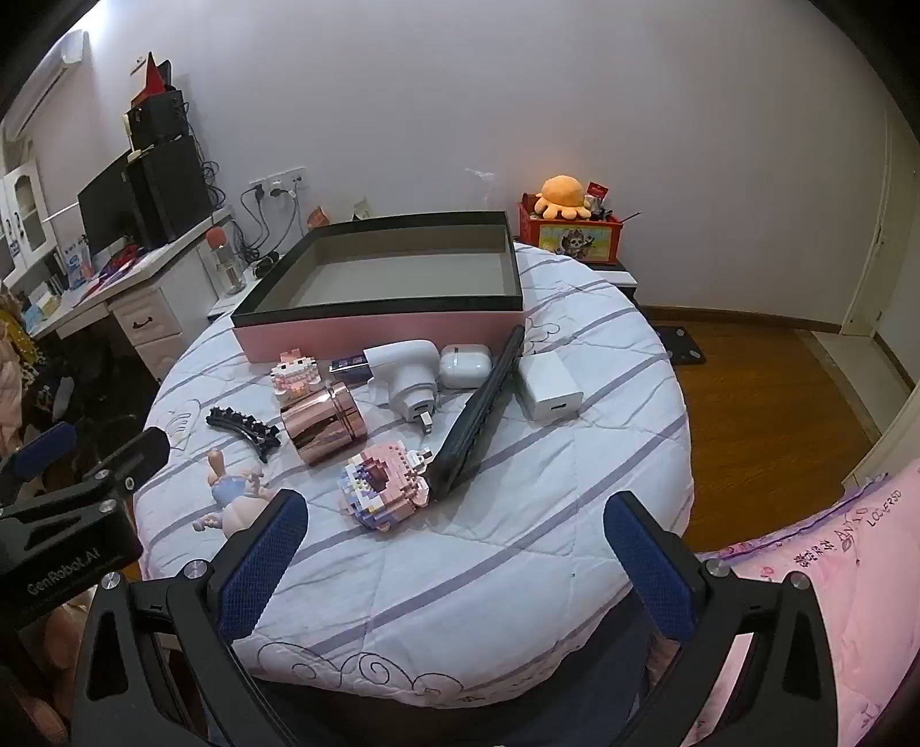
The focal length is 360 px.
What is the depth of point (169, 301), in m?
0.824
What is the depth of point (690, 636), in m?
0.050
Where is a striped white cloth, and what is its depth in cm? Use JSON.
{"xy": [458, 608], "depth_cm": 16.7}
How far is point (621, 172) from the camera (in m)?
1.035
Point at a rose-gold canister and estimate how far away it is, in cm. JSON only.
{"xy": [324, 421], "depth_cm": 22.8}
